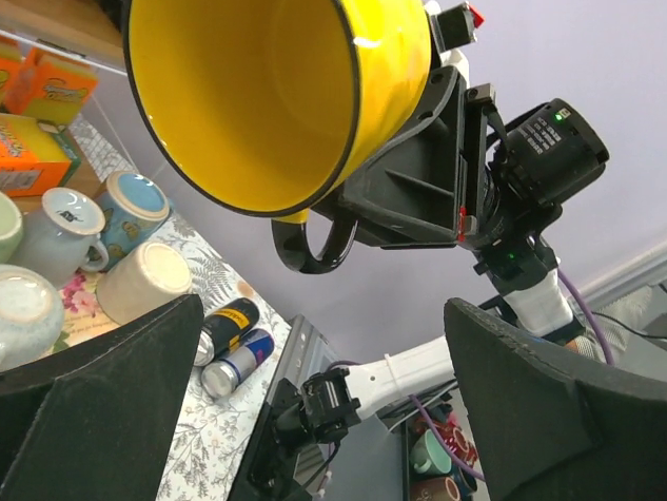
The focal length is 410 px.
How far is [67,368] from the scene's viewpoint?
7.9 centimetres

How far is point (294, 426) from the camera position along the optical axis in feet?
1.921

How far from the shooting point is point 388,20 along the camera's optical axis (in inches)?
4.50

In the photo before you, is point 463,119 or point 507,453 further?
point 463,119

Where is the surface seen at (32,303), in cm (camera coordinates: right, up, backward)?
(-26.6, -4.6, -35.5)

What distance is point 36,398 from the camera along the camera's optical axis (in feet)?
0.211

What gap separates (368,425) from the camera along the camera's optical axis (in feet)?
2.747

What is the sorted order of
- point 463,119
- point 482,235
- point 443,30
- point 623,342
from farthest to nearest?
point 623,342 > point 482,235 > point 443,30 > point 463,119

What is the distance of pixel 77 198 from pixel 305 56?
1.300ft

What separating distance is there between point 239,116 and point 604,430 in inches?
6.18

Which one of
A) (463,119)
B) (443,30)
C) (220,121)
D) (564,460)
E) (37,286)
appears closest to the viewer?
(564,460)

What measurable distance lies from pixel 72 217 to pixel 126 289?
10.4 centimetres

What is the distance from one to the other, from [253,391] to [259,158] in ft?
1.784

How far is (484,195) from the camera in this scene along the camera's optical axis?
0.268 metres

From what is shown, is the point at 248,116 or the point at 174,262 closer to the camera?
the point at 248,116

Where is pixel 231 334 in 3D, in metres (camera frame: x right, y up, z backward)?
(-0.148, -0.122, -0.596)

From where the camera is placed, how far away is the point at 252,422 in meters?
0.597

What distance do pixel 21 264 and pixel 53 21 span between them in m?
0.245

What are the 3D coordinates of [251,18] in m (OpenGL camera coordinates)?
(-0.033, 0.092, -0.164)

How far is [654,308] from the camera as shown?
76.8 centimetres

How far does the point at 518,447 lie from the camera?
0.092 m

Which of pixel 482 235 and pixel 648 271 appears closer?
pixel 482 235

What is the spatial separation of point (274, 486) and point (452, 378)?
0.922ft
